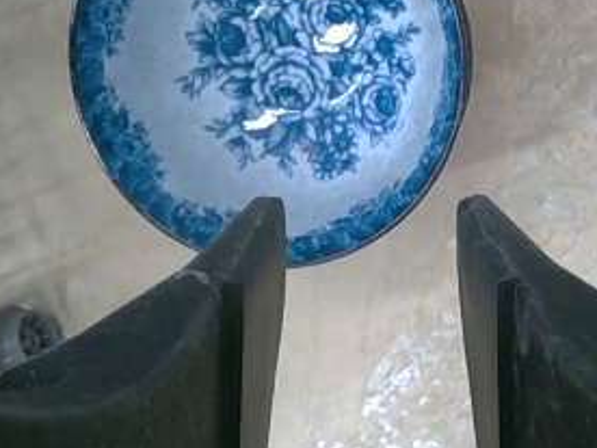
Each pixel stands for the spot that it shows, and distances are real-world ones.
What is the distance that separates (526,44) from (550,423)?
0.868 ft

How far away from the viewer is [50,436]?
0.05 meters

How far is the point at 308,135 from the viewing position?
11.17 inches

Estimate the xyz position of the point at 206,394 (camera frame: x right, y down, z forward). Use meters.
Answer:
(-0.009, 0.016, 0.086)

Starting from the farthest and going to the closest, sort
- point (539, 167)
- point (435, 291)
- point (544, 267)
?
1. point (435, 291)
2. point (539, 167)
3. point (544, 267)

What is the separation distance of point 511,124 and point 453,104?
0.09 meters

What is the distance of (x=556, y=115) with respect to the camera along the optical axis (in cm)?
31.6

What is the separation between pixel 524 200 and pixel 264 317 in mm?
224

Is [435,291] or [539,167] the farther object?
[435,291]

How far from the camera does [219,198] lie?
277 mm

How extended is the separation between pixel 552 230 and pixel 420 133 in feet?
0.32

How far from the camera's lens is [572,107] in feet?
1.03

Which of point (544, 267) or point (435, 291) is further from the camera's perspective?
point (435, 291)

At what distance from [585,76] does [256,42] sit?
12.6 cm

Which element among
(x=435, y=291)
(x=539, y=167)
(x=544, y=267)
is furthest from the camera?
(x=435, y=291)

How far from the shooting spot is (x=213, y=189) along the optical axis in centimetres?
27.8

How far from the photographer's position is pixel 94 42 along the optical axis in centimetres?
25.6

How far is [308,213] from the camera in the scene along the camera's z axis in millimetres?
272

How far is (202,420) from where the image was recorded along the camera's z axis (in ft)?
0.28

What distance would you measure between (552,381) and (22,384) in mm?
45

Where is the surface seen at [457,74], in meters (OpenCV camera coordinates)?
(0.046, -0.043, 0.240)

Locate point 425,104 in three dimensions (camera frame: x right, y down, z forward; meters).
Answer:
(0.039, -0.036, 0.256)
